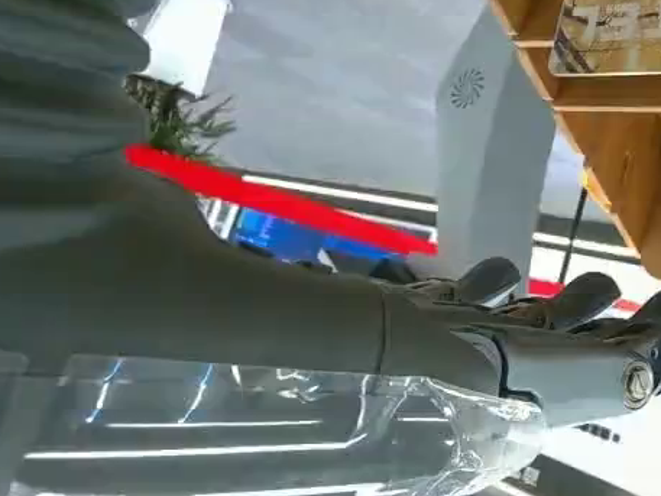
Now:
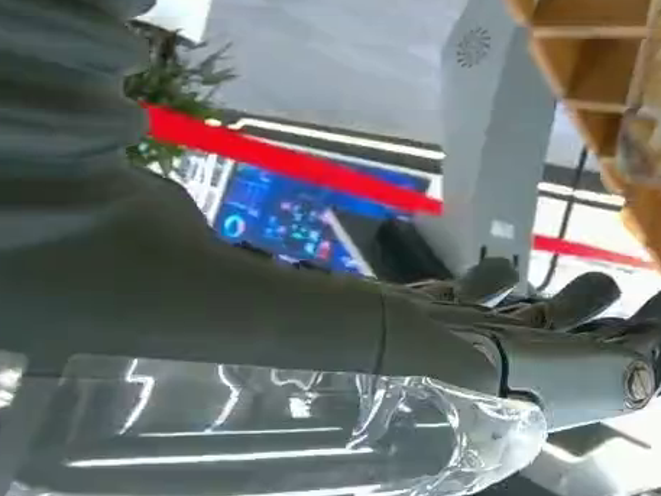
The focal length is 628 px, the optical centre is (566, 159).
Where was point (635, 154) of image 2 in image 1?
[568, 52]
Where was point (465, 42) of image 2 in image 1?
[459, 84]
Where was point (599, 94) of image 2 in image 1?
[547, 30]
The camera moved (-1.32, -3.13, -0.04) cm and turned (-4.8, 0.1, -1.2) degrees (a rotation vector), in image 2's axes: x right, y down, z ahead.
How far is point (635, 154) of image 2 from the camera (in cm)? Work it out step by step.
Same point in image 1: (568, 52)
Lens distortion: small
With the camera's turn undone = (568, 52) rotated by (4.8, -0.1, 1.2) degrees = (570, -3)
Shift in y = -3 - 154 = -157 px
Pixels from centre = -3 - 159 = -162 px
Depth = (focal length * move down - pixels from centre * move ahead) / shift = (628 * (-3.13) - (-162) * (-0.04)) / (-157) = (-1965.64 - 6.48) / (-157) = -1972.12 / (-157) = 12.6 cm
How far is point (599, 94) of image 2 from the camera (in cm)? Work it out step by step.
Same point in image 1: (547, 30)
Lens distortion: small
With the camera's turn undone = (547, 30) rotated by (4.8, -0.1, 1.2) degrees = (549, -26)
Shift in y = -26 - 94 = -120 px
Pixels from centre = -26 - 159 = -185 px
Depth = (focal length * move down - pixels from centre * move ahead) / shift = (628 * (-3.13) - (-185) * (-0.04)) / (-120) = (-1965.64 - 7.4) / (-120) = -1973.04 / (-120) = 16.4 cm
